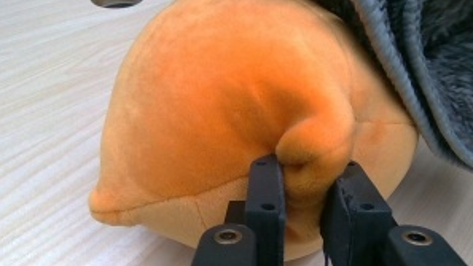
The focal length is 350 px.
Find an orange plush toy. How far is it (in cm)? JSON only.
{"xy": [252, 82], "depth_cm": 9.2}
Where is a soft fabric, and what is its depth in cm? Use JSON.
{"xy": [454, 46], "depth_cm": 13.6}
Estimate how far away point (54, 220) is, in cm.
17.5
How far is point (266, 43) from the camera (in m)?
0.092
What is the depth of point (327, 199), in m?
0.095
